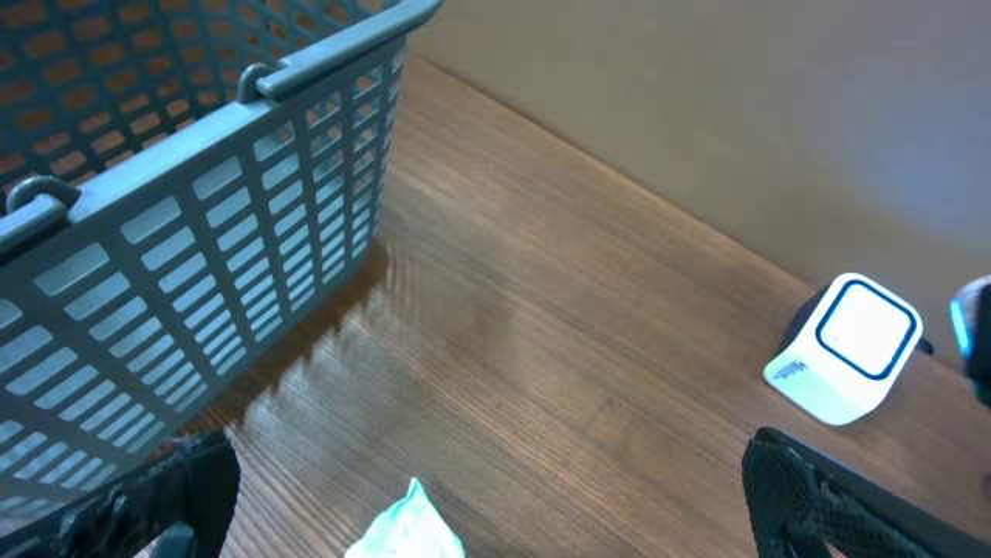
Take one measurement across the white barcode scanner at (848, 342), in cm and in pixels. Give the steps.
Physical size ~ 14.0 cm
Endpoints: (807, 411), (882, 287)
Apparent size = sqrt((882 - 807)**2 + (411 - 287)**2) = 145 px
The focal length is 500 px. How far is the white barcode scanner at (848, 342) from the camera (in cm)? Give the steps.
Depth = focal length * physical size / apparent size = 500 * 14.0 / 145 = 48.3 cm
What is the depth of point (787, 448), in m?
0.083
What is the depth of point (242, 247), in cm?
29.6
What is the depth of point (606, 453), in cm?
44.6
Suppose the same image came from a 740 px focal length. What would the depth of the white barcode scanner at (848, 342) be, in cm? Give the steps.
Depth = focal length * physical size / apparent size = 740 * 14.0 / 145 = 71.4 cm
